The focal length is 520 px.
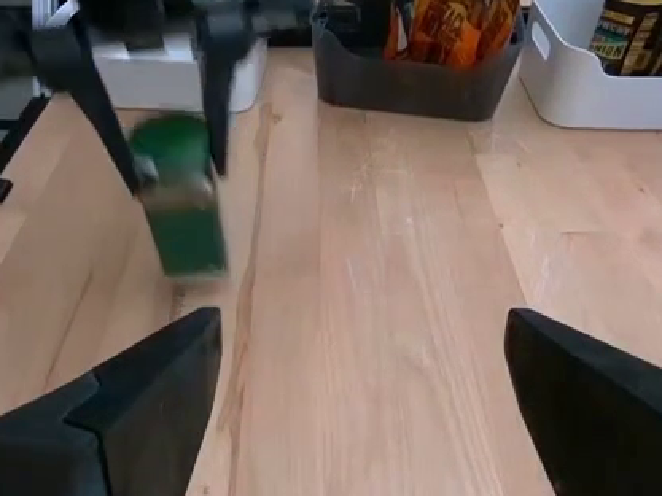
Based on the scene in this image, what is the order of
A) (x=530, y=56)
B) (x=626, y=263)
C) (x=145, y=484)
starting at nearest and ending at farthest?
(x=145, y=484), (x=626, y=263), (x=530, y=56)

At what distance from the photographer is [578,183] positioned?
17.56 inches

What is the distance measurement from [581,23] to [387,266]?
1.200ft

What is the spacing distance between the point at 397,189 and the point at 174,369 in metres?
0.37

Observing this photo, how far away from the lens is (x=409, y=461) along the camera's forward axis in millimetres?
282

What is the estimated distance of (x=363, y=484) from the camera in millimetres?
273

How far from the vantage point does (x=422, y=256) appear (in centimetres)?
38.4

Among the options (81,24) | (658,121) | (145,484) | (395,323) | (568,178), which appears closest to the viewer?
(145,484)

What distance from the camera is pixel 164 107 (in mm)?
504

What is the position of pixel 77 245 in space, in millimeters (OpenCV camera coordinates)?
(-191, -2, 382)

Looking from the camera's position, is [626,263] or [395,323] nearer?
[395,323]

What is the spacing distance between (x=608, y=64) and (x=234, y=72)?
1.305 ft

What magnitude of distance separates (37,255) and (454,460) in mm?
318

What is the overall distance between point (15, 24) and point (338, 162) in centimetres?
27.4

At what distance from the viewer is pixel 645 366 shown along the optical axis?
0.261 feet

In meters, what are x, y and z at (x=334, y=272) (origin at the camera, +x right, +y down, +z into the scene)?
(0.002, 0.018, 0.372)

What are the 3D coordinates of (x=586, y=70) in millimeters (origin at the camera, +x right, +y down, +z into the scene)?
(224, -156, 456)

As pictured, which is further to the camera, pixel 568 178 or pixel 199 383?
pixel 568 178

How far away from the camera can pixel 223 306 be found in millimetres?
348

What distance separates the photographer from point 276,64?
58.0 cm

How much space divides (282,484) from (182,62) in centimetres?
37.0

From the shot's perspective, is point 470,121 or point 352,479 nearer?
point 352,479

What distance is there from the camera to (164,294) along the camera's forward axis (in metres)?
0.35
